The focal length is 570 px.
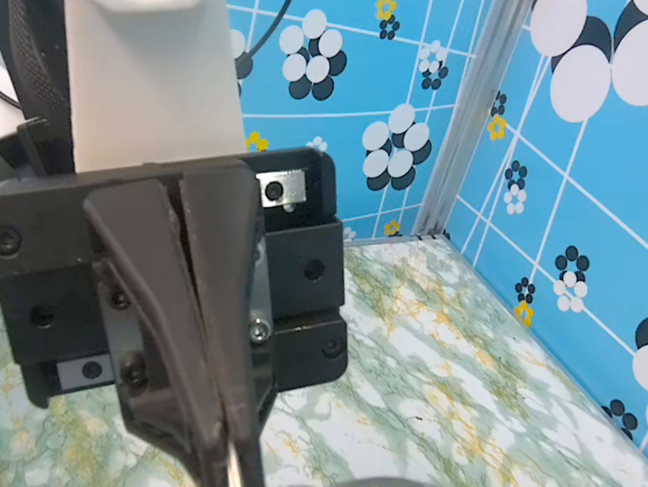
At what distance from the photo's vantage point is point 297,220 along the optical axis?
18.2cm

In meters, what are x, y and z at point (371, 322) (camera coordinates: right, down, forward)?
(0.065, 0.103, 0.786)

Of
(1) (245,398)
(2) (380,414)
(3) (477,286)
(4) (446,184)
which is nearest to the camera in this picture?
(1) (245,398)

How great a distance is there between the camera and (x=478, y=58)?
36.31 inches

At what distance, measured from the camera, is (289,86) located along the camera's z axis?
2.688ft

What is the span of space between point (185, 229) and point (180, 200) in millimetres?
11

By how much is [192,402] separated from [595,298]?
79.8cm

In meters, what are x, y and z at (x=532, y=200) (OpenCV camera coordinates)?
(0.309, -0.058, 0.888)

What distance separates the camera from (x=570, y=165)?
83.2 cm

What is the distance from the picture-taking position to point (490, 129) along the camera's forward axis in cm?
95.8

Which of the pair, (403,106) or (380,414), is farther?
(403,106)

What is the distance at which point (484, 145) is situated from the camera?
96.8 centimetres

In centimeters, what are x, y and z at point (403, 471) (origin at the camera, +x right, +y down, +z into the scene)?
(8.4, 22.8, 60.5)

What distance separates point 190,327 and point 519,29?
900mm

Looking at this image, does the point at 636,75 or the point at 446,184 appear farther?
the point at 446,184

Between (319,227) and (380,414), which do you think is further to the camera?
(380,414)

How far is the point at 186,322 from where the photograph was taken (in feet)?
0.375

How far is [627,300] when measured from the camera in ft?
2.501

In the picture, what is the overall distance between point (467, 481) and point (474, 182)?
1.677 feet

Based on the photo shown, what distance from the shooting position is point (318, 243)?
0.178 meters

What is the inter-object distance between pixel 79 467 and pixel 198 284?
48.0cm

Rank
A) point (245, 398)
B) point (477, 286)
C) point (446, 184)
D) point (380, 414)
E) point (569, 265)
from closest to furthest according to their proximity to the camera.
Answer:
1. point (245, 398)
2. point (380, 414)
3. point (569, 265)
4. point (477, 286)
5. point (446, 184)
